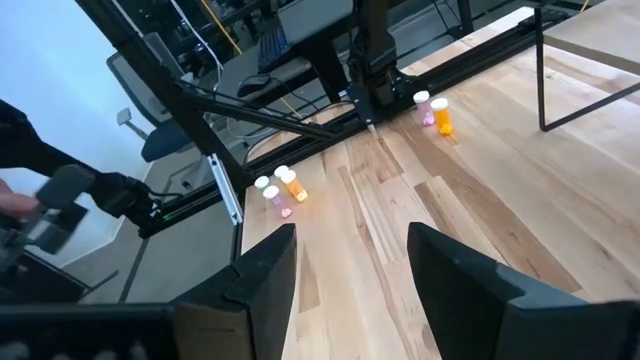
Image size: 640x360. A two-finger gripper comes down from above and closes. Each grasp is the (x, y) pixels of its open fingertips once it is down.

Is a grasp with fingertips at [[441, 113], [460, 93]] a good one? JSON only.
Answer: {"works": false, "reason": "finger_hits_object"}

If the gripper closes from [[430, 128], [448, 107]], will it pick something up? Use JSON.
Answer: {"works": true}

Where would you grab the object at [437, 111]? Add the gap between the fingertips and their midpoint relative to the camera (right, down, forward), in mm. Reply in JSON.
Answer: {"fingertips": [[429, 122], [456, 113]], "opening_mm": 45, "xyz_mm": [196, -105, 548]}

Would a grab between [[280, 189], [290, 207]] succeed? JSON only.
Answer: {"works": false, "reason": "blocked"}

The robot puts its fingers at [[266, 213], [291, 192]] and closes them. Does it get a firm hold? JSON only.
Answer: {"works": true}

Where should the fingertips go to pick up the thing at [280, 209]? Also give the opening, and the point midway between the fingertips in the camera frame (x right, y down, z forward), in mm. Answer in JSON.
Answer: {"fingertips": [[267, 210], [288, 193]], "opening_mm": 47, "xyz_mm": [-88, 39, 583]}

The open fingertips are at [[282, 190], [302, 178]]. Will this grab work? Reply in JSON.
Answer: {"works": true}

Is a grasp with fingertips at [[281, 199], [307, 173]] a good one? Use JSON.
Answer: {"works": false, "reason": "blocked"}

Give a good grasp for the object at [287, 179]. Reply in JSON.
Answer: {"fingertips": [[282, 192], [300, 175]]}

